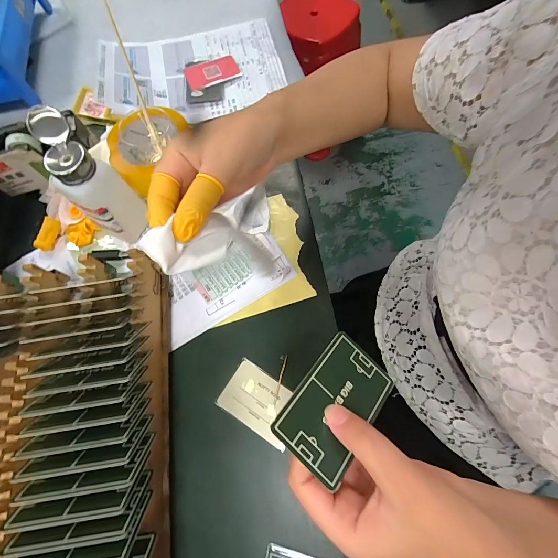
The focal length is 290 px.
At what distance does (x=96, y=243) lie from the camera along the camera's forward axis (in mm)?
394

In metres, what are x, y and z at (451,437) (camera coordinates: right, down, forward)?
(0.219, 0.201, 0.373)

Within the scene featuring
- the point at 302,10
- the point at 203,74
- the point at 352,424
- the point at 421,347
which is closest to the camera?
the point at 352,424

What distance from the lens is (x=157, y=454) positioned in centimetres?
27.9

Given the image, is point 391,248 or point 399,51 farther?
point 391,248

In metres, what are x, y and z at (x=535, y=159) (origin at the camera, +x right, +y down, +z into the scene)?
(0.172, -0.080, 0.197)

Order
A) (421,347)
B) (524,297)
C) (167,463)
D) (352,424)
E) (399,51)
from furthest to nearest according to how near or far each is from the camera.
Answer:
(421,347)
(399,51)
(167,463)
(524,297)
(352,424)

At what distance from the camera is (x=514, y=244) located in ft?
0.732

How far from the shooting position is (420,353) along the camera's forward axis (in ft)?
1.261

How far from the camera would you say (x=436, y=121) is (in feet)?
0.925

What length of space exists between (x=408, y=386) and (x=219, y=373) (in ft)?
0.841

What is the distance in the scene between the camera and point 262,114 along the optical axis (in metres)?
0.226

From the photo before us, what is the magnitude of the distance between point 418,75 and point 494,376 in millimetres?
275

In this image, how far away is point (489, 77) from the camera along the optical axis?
0.217 meters

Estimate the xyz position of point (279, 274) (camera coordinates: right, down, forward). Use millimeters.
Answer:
(1, -6, 366)

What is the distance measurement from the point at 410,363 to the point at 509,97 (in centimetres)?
30.6

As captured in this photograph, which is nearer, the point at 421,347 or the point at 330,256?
the point at 421,347

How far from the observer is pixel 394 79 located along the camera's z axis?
0.327 m

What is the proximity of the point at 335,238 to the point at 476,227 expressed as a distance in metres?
0.978

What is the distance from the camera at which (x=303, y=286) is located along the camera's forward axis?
36.0 cm

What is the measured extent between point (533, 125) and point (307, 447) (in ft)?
0.840

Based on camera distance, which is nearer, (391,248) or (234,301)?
(234,301)

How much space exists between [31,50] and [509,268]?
78.7 cm
